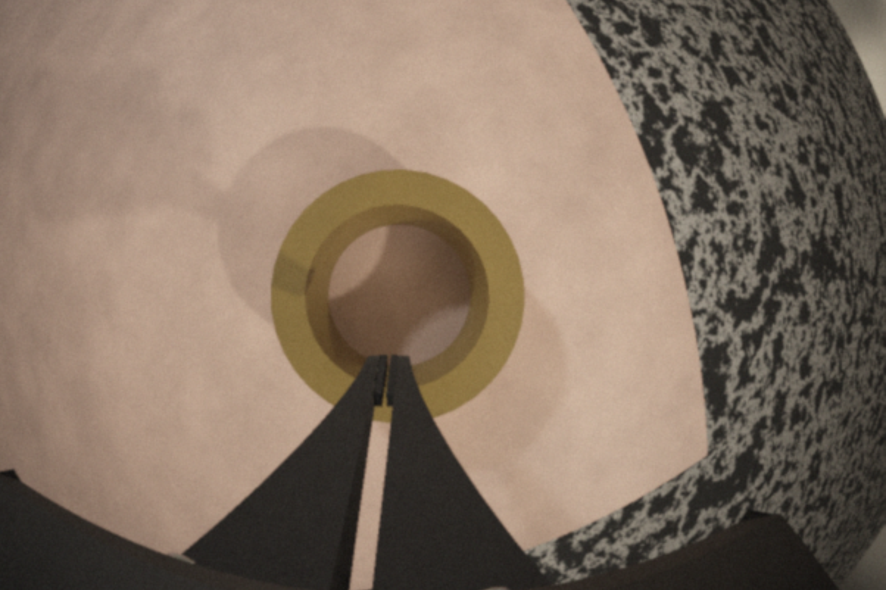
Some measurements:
Operator: Determine how far the end effector tips are from the surface at (62, 480). (Unit: millimetres) Number only.
Robot: 338
Operator: Determine how far the end effector tips are from the roll of tape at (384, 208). (Unit: millimetres) Number only.
Robot: 68
Operator: Determine how far the end effector tips are from the surface at (454, 308). (Unit: millimetres) Number only.
Robot: 84
Operator: Determine how far the end effector tips are from the surface at (199, 189). (Unit: millimetres) Number only.
Robot: 166
